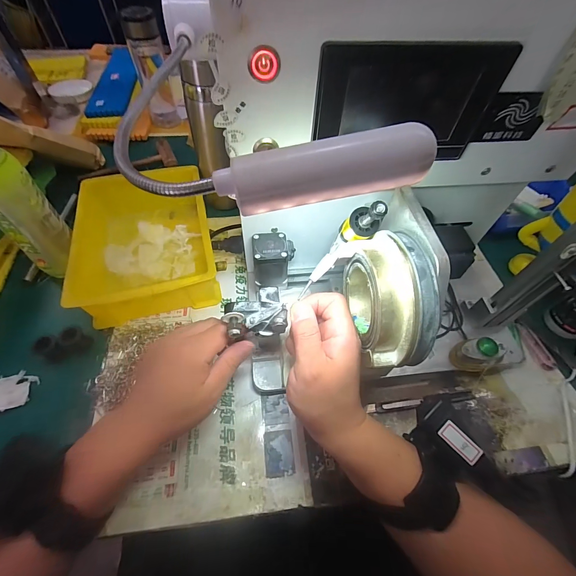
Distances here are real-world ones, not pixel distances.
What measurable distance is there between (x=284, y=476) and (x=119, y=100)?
785mm

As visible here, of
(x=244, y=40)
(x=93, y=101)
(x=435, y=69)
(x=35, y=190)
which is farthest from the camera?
(x=93, y=101)

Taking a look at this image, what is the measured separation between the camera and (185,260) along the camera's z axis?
44.4 cm

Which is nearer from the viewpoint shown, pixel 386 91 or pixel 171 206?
pixel 386 91

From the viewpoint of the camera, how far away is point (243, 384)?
0.370 metres

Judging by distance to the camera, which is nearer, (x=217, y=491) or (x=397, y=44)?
(x=397, y=44)

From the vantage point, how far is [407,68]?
0.204 meters

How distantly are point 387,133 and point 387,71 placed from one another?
0.125 meters

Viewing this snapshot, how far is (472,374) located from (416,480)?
202mm

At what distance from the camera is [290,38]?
0.187 m

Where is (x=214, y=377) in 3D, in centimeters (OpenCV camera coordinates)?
(-6.9, 8.4, 27.8)

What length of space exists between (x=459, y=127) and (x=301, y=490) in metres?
0.372

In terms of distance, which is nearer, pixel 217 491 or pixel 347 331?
pixel 347 331

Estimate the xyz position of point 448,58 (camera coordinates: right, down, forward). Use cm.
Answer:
(10.9, -15.6, 20.2)

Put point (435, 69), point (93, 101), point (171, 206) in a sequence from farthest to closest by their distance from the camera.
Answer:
1. point (93, 101)
2. point (171, 206)
3. point (435, 69)

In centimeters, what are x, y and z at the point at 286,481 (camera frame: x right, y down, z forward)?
(-0.2, 20.6, 31.6)

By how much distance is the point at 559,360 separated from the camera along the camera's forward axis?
1.293 feet

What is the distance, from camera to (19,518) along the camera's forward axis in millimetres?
213

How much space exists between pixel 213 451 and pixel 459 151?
1.264 ft

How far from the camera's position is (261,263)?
0.349 m

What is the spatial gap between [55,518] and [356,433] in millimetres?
237

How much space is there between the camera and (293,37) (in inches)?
7.35

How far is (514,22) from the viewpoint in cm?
18.9
